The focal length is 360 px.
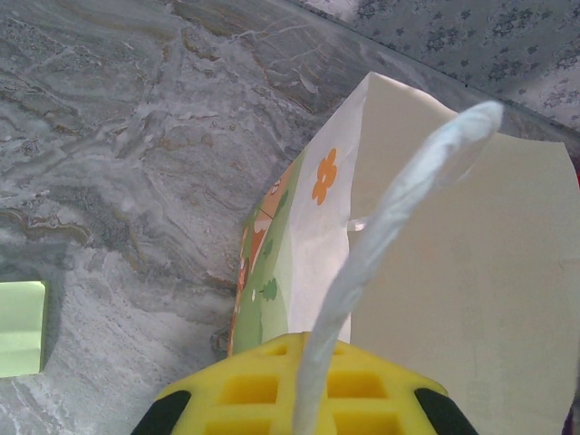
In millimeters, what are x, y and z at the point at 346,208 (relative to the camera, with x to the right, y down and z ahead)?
(18, -3, 124)

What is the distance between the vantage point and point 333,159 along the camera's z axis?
149 mm

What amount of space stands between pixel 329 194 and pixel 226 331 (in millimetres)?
262

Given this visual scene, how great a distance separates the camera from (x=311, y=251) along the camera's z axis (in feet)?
0.448

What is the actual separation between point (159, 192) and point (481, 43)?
483 mm

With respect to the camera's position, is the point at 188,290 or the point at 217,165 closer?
the point at 188,290

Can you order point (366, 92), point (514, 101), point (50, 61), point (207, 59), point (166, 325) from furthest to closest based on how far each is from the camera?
point (514, 101)
point (207, 59)
point (50, 61)
point (166, 325)
point (366, 92)

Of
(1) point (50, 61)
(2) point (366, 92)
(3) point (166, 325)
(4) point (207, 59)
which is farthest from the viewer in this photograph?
(4) point (207, 59)

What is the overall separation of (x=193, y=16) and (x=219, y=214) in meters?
0.249

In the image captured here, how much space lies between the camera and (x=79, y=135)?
0.356m

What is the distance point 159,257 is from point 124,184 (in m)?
0.083

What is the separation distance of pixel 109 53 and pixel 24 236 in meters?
0.212

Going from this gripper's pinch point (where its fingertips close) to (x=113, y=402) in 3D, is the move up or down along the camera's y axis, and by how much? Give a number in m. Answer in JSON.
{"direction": "down", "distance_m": 0.129}

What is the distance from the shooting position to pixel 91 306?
12.78 inches

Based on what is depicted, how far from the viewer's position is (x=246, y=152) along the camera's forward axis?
40.9 centimetres

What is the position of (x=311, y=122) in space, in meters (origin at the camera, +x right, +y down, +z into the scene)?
(0.021, -0.119, 0.446)

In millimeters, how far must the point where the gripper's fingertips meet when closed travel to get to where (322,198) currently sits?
68

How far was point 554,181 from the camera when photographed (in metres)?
0.176

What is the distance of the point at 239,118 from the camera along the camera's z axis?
0.416 m

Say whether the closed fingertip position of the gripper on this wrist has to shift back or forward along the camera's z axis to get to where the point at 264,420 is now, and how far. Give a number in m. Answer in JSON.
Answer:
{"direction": "back", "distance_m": 0.036}

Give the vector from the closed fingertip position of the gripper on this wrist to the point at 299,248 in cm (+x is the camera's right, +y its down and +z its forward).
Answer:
(0.1, -2.2, 5.5)

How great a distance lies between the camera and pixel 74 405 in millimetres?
303

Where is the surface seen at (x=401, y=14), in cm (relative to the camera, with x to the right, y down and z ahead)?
(14.8, -28.1, 48.5)

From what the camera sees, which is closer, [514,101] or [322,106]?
[322,106]

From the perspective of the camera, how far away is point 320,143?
172 mm

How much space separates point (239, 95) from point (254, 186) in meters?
0.114

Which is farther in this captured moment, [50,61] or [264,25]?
[264,25]
